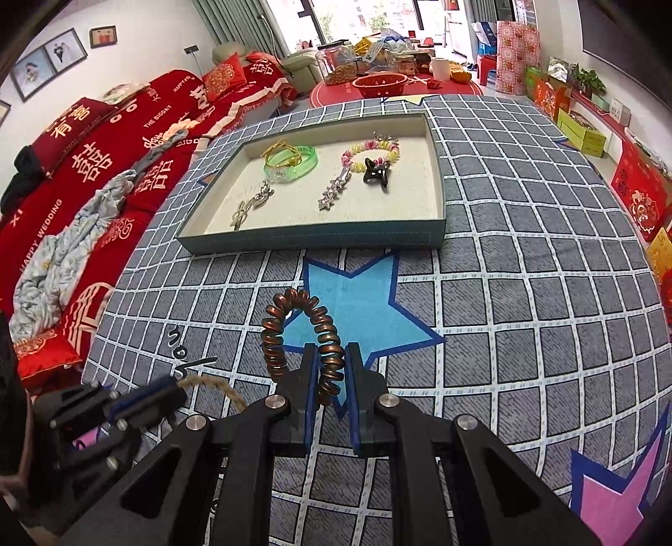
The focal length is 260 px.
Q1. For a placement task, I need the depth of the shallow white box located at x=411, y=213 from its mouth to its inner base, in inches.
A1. 1.2 inches

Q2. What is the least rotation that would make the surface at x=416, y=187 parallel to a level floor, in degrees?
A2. 2°

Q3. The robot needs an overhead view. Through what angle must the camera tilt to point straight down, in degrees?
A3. 37°

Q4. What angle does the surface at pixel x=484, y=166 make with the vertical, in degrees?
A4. 90°

